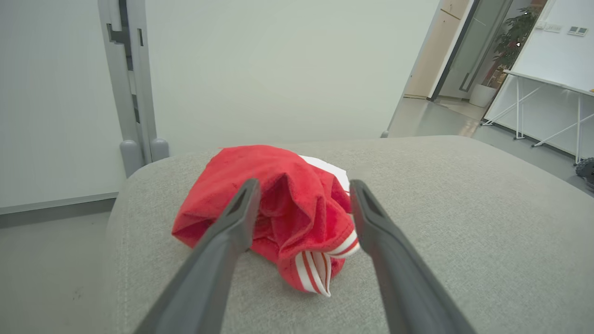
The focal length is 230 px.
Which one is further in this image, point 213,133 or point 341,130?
point 341,130

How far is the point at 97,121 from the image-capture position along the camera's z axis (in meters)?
0.524

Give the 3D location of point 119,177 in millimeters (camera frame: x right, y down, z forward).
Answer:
(-482, 30, 610)

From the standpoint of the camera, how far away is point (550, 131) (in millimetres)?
2333

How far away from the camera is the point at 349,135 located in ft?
3.150

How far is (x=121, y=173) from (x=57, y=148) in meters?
0.143

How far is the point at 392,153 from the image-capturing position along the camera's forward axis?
1.607 ft

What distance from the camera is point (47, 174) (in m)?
0.523

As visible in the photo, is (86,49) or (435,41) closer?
(86,49)

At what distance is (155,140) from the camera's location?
60.1cm

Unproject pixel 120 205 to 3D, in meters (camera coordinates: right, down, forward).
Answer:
(-0.225, 0.051, 0.288)

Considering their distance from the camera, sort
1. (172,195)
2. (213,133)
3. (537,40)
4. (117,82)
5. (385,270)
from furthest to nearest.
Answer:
(537,40) → (213,133) → (117,82) → (172,195) → (385,270)

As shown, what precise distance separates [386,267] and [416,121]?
8.761ft

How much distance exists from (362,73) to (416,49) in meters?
0.277

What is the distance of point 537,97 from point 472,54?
1369 mm

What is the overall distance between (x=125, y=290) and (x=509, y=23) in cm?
489.7

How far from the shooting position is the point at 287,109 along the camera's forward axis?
0.751 meters

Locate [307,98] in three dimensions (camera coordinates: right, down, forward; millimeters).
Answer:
(39, -228, 767)

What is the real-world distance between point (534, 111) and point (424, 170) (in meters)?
3.178

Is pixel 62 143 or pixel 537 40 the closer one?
pixel 62 143

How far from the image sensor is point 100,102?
50.9 centimetres

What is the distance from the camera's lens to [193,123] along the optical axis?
24.86 inches

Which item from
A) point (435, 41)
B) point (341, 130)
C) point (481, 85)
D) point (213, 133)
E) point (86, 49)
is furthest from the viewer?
point (481, 85)
